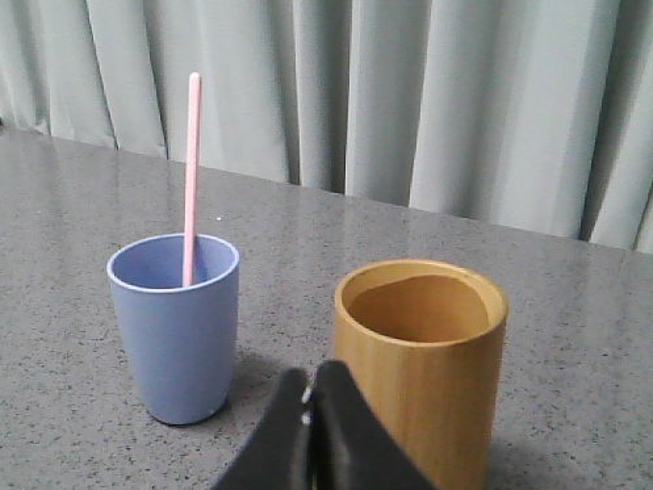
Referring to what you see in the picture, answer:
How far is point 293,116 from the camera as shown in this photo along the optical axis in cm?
82.5

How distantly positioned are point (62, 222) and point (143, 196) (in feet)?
0.354

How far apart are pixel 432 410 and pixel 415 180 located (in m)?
0.502

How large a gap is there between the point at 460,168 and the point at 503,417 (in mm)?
372

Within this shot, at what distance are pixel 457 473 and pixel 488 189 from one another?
0.490 metres

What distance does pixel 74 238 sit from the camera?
2.192ft

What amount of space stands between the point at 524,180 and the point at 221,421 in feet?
1.437

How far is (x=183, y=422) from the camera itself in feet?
1.335

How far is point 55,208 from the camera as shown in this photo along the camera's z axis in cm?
74.2

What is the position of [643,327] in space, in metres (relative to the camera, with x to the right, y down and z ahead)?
(0.254, 0.066, 0.532)

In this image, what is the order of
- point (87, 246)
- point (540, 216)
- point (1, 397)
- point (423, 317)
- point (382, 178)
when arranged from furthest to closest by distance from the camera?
point (382, 178)
point (540, 216)
point (87, 246)
point (1, 397)
point (423, 317)

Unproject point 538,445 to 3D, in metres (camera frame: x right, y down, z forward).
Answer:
(0.129, 0.123, 0.404)

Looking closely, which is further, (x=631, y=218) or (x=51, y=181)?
(x=51, y=181)

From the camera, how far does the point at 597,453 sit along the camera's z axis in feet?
1.309

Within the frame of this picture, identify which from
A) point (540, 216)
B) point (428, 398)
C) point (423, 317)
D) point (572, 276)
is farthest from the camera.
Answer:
point (540, 216)

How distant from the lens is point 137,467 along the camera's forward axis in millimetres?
378

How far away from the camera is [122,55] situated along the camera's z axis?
86.1cm

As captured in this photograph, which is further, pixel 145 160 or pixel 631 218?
pixel 145 160

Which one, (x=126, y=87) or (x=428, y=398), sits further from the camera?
(x=126, y=87)

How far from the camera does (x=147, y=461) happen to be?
0.383 meters

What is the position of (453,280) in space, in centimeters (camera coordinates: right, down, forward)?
(6.6, 1.8, 33.7)

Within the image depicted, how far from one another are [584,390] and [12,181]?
0.704 meters

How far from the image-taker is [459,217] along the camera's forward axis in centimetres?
76.2
